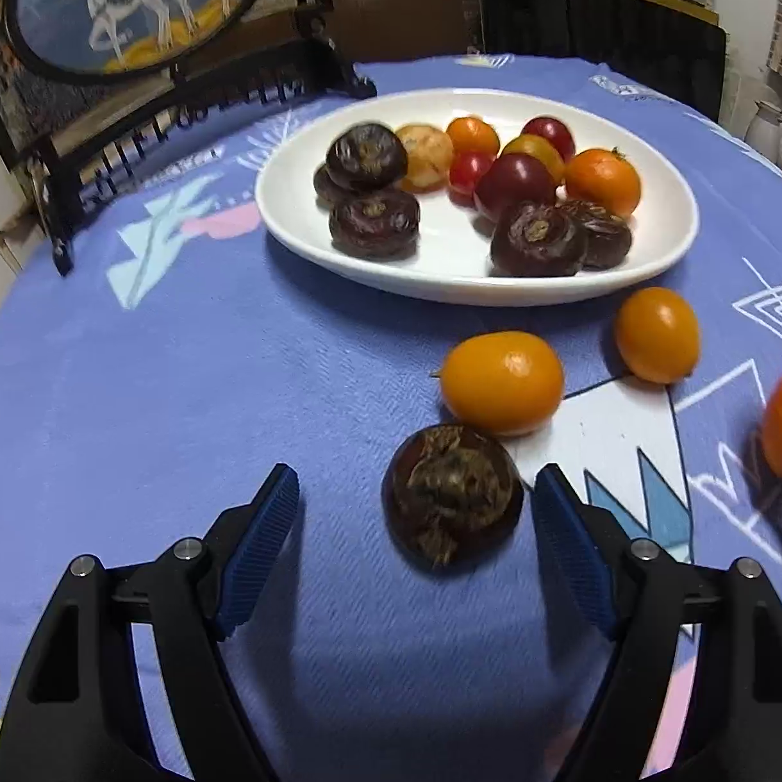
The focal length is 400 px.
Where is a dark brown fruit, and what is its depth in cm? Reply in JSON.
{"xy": [452, 494], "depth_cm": 10.2}
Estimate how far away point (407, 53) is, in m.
0.858
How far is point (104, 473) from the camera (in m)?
0.135
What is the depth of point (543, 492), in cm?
10.9
